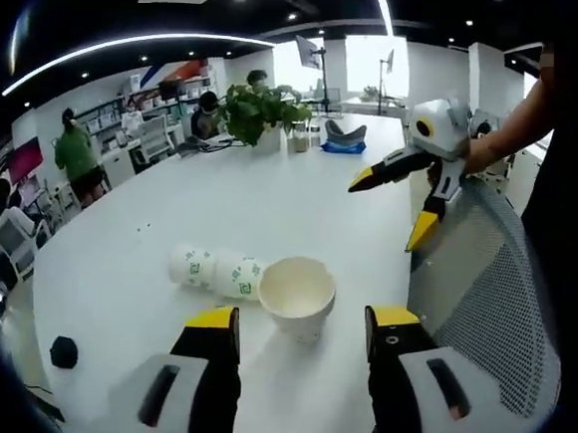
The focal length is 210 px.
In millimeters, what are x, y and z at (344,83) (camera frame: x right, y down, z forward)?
(1441, -3561, 4672)

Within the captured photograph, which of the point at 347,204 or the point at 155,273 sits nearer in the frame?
the point at 155,273

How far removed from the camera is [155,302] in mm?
288

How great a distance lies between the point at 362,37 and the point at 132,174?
592.8 centimetres

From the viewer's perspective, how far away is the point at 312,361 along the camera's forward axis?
0.687ft

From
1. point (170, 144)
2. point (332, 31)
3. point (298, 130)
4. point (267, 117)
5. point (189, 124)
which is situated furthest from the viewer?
point (332, 31)

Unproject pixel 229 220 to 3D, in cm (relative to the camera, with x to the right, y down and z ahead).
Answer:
(-13.7, 1.0, 47.4)

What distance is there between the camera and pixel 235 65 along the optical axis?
5554mm

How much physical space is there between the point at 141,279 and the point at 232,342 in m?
0.38

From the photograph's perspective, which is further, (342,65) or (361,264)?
(342,65)

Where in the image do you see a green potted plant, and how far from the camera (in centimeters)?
(260, 113), 72.1 centimeters

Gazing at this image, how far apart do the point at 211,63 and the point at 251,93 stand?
21.394ft

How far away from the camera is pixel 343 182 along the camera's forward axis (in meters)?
0.58

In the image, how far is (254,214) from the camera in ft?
1.59

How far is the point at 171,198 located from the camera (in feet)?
1.97

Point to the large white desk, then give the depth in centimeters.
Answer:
(276, 200), 52.7 centimeters

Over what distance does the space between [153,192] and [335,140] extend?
28.65 inches

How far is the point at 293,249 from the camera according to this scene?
0.38m

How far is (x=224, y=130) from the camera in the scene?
1455 millimetres
